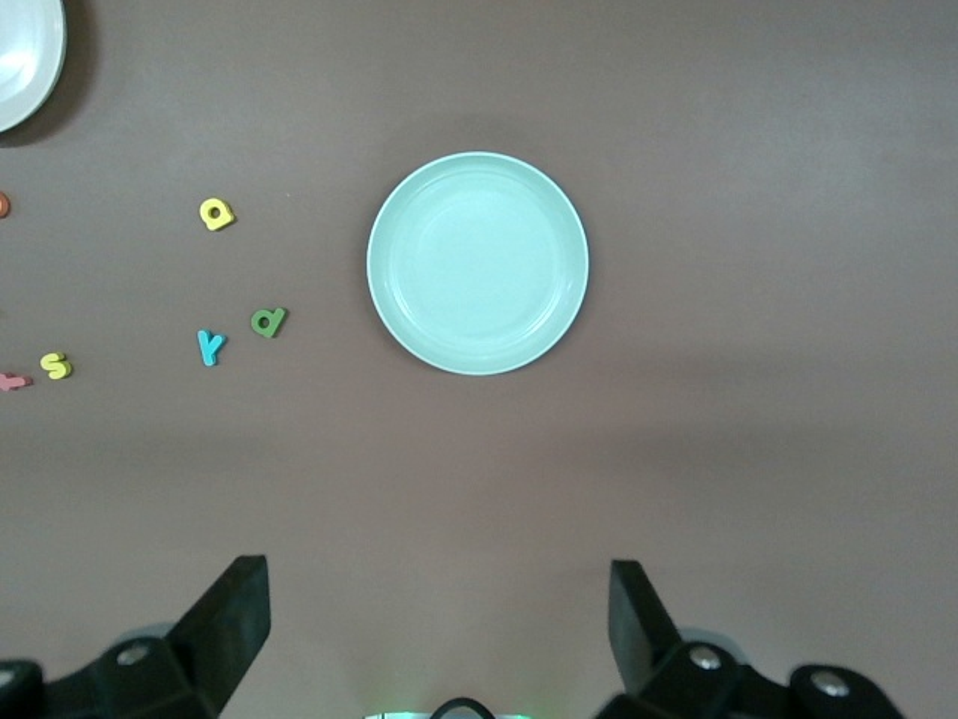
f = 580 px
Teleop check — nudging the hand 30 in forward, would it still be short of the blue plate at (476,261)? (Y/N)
N.

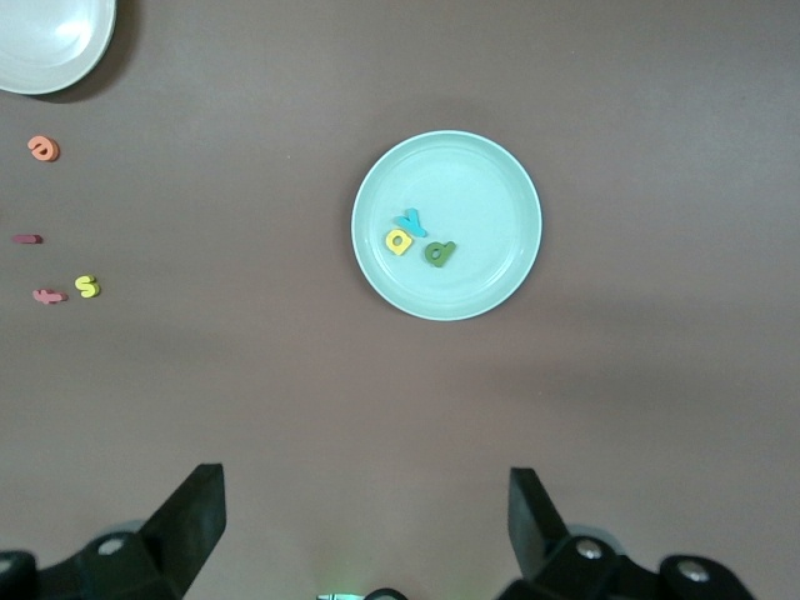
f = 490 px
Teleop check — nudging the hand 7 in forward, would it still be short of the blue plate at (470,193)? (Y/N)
Y.

